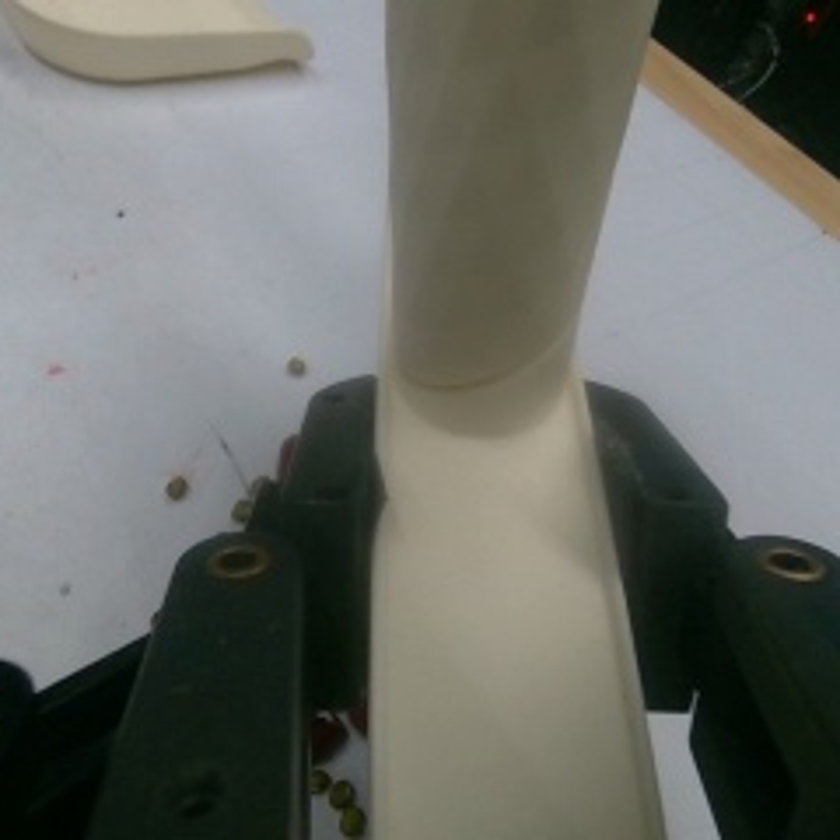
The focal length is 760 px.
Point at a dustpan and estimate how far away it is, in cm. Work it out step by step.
Location: (106, 40)
Edge pixels: (26, 40), (306, 40)
Span in pixels = 306 − 26 = 280 px
True span ≈ 9.8 cm
Depth = focal length × true span / span in pixels = 760 × 9.8 / 280 = 26.6 cm
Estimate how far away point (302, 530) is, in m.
0.079
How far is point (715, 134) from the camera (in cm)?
40.3
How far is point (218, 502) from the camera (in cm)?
18.0
